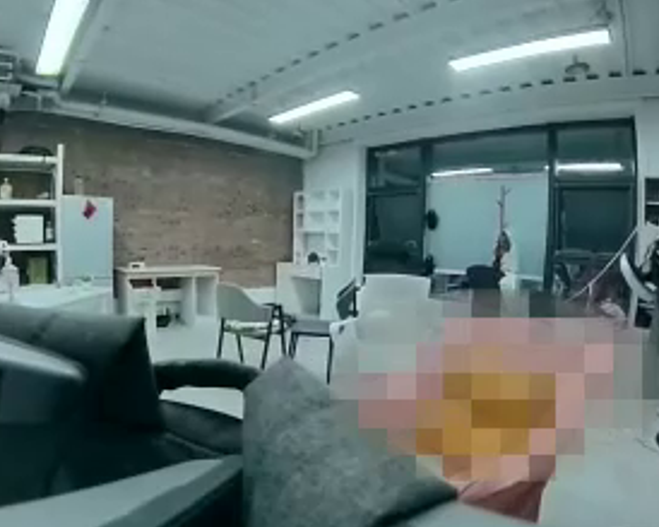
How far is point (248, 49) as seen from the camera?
321.0 cm

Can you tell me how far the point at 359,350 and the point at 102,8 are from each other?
2945 mm

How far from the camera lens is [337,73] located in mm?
3848

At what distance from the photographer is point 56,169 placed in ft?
9.779

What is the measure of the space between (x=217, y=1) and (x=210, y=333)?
3.412m

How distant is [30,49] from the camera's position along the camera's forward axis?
2.426m

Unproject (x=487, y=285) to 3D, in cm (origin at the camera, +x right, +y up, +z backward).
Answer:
(109.9, -14.3, -250.0)

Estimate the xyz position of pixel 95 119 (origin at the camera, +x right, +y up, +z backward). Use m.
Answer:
(-2.630, 1.722, -3.488)

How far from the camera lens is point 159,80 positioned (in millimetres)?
3654

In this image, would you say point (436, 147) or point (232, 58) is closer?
point (232, 58)

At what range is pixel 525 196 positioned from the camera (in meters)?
4.388

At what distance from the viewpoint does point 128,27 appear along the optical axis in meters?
2.535

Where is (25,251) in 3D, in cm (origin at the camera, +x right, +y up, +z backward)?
(-316.0, 16.5, -299.1)

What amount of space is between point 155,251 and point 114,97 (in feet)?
6.728

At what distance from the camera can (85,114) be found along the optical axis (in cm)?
335.7

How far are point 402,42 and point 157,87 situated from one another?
113.44 inches

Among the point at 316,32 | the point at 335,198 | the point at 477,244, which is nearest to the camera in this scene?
the point at 316,32

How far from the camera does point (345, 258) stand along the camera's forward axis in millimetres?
5473

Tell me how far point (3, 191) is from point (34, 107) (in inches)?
43.11

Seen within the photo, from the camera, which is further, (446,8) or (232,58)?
(232,58)

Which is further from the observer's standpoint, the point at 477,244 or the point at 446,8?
the point at 477,244

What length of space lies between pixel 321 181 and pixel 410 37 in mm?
3453

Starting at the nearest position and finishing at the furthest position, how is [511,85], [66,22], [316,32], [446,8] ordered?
[66,22] < [446,8] < [316,32] < [511,85]
